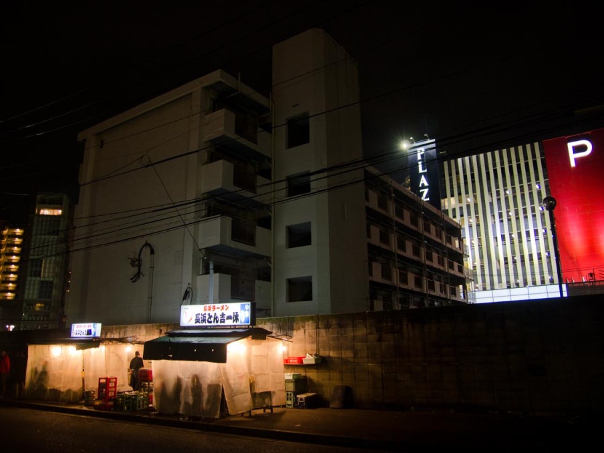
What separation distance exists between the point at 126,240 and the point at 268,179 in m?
9.52

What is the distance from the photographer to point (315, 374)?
15.0 m

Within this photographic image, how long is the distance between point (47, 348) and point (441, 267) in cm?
3443

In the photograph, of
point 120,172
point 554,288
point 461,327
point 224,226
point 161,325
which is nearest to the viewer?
point 461,327

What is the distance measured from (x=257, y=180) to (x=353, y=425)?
16.8 metres

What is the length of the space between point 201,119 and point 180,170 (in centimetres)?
320

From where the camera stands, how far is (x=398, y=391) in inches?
529

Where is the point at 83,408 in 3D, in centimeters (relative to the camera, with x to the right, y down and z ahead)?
(-785, 653, 1518)

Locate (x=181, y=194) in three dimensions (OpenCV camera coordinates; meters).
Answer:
(-6.89, -1.86, 24.20)

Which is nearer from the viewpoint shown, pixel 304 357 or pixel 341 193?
pixel 304 357

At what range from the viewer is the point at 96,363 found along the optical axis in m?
17.3

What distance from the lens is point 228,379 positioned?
12916 millimetres

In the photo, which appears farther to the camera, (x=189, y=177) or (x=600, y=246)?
(x=600, y=246)

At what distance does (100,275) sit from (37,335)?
5.02 m

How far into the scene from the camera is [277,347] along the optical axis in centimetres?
1502

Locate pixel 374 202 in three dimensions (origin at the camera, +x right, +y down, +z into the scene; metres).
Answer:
(5.18, -1.70, 30.31)

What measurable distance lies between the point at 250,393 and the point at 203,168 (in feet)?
45.0

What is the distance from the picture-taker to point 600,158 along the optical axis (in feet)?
130

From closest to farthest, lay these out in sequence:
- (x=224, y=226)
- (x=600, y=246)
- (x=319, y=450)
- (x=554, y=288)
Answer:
1. (x=319, y=450)
2. (x=224, y=226)
3. (x=600, y=246)
4. (x=554, y=288)

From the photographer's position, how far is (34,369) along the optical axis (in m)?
17.7

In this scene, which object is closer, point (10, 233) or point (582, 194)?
point (582, 194)

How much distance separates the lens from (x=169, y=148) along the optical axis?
25.4 metres

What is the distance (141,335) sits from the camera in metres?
19.0
